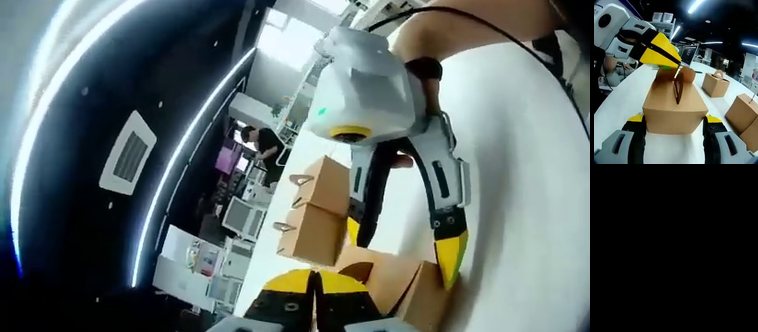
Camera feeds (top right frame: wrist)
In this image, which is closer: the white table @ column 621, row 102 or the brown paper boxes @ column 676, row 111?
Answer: The brown paper boxes, I think.
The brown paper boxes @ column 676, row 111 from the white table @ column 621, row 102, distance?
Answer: My estimate is 18.9 centimeters.
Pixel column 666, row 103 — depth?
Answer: Somewhere near 9.5 centimeters.
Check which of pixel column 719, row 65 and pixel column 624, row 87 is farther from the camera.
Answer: I think pixel column 719, row 65.
